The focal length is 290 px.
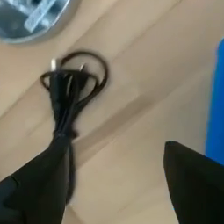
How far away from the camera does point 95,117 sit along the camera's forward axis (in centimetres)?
22.0

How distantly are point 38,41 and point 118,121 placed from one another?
3.49 inches

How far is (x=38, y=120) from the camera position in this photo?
22.6cm

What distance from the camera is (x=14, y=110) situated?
0.228 m

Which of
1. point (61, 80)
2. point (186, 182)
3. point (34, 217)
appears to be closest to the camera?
point (34, 217)

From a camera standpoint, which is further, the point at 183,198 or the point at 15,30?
the point at 15,30

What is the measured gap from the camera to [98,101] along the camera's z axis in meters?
0.220

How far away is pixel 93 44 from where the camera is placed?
0.218 metres

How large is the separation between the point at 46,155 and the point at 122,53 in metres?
0.144

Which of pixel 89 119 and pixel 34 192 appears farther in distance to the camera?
pixel 89 119

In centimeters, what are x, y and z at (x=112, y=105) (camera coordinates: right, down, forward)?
(0.0, -0.5, 21.8)

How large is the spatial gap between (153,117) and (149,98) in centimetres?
1.4

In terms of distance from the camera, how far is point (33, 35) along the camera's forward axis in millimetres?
211

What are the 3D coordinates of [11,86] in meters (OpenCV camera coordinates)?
(-0.083, -0.021, 0.228)

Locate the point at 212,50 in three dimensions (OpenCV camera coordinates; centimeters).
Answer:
(7.0, -4.4, 20.8)

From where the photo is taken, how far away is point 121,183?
220 millimetres

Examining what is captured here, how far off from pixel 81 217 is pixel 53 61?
125 millimetres

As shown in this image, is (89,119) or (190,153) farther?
(89,119)

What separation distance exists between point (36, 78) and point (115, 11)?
0.081 metres

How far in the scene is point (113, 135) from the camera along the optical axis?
21.9 centimetres

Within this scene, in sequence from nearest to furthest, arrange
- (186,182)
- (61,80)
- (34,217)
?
1. (34,217)
2. (186,182)
3. (61,80)

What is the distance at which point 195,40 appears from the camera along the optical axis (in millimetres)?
209

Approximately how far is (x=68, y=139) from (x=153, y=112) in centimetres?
6.8
